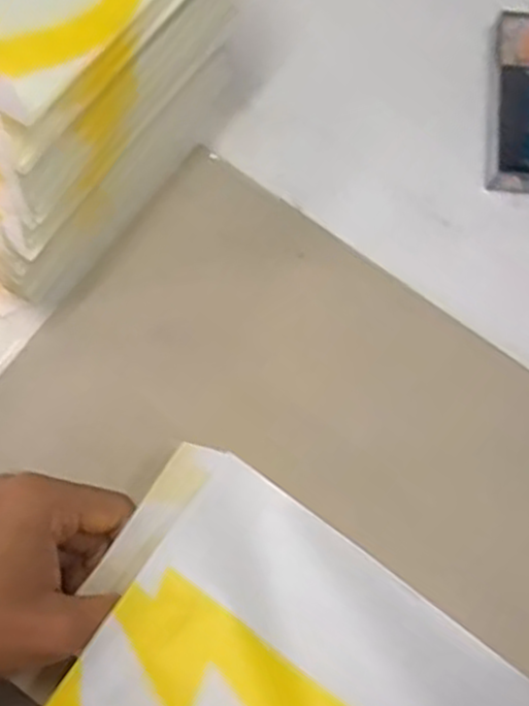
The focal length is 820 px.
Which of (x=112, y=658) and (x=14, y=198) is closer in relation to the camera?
(x=112, y=658)

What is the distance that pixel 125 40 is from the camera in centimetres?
36.3

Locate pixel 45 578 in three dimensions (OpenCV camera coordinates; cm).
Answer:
(-8.8, 9.0, 31.3)

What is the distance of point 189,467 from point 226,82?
0.788 ft

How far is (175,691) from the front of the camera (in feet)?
1.03

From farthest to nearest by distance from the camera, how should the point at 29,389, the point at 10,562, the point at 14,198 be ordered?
the point at 29,389 → the point at 14,198 → the point at 10,562

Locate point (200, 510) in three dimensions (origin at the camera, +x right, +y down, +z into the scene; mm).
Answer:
(-27, 66, 339)

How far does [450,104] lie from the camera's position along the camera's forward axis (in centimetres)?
50.1

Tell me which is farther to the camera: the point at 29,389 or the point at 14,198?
the point at 29,389

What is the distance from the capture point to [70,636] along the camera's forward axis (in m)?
0.31

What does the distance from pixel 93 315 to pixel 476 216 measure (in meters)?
0.21

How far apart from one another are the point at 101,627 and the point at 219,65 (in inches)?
12.51

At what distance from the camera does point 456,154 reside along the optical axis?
489 millimetres

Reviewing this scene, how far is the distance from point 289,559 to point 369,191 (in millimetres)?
230

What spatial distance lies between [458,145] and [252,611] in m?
0.29

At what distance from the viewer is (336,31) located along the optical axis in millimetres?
512

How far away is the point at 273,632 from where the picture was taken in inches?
12.60

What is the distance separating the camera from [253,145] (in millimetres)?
481

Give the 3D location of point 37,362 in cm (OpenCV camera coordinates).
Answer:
(-11.8, 0.6, 42.0)

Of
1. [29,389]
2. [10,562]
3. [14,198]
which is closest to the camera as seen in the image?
[10,562]

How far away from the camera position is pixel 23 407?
0.41 m

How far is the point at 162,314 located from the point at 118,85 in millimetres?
110
